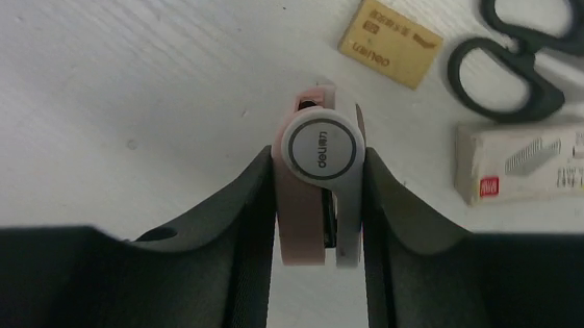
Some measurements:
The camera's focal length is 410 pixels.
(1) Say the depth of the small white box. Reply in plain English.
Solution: 15.7 centimetres or so.
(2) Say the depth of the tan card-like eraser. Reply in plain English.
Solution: 14.4 centimetres or so.
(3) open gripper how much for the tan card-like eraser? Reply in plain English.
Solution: Probably around 2.2 centimetres.
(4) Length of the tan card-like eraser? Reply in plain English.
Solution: About 3.4 centimetres.
